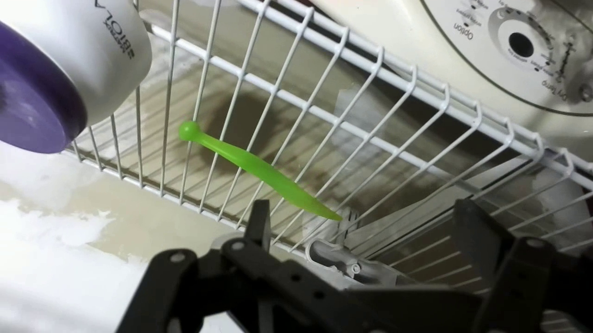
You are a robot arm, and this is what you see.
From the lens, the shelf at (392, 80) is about 21 cm away.
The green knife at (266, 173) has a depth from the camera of 30 cm.
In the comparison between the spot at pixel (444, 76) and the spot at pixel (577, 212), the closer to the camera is the spot at pixel (577, 212).
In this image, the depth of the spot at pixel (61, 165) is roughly 42 cm.
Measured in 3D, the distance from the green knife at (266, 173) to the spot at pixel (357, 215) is 11 cm.
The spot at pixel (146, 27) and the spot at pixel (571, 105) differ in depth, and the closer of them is the spot at pixel (146, 27).
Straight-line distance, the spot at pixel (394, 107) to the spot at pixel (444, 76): 18 cm.
